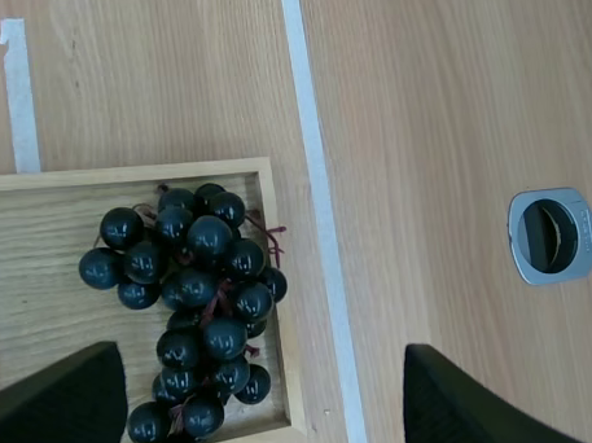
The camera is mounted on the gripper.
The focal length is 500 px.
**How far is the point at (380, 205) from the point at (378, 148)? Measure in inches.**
1.5 inches

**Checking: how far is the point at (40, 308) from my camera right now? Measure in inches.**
10.6 inches

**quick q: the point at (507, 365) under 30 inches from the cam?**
yes

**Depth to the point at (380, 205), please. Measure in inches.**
13.0 inches

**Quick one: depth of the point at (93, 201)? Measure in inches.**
11.0 inches

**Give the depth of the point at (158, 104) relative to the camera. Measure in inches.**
11.9 inches

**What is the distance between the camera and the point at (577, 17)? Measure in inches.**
15.2 inches

